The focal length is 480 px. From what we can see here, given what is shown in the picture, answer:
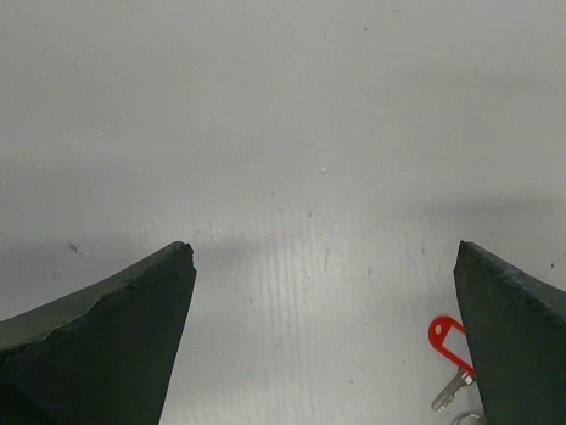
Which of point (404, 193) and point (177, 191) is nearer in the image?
point (177, 191)

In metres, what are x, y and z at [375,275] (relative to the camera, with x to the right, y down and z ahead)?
(0.055, 0.037, 0.281)

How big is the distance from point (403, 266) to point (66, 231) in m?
0.184

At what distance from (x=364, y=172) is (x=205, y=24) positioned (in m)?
0.123

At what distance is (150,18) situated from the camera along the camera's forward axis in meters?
0.252

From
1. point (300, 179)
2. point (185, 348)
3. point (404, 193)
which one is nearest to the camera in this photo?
point (185, 348)

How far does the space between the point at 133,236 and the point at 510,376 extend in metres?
0.188

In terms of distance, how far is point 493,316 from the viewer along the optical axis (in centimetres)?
11.2

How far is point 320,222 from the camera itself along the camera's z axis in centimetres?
27.3

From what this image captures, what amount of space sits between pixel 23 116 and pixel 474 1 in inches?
11.55

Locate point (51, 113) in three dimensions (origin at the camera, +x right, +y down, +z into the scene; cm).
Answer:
(-11.0, -4.7, 23.4)

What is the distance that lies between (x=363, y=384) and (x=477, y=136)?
17.8cm

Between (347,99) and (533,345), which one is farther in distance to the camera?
(347,99)

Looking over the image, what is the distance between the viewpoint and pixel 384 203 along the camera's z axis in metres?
0.287

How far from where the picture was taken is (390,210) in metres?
0.287

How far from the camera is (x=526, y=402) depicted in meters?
0.093

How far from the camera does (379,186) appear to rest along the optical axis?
28.7 centimetres

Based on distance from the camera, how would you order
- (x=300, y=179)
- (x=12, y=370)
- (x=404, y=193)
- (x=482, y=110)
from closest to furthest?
(x=12, y=370), (x=300, y=179), (x=404, y=193), (x=482, y=110)

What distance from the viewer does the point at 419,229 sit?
0.293 meters

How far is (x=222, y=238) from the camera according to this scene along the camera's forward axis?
255 mm

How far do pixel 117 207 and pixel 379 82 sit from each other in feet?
0.558

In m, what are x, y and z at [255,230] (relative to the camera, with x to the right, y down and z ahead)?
(-0.015, 0.010, 0.261)
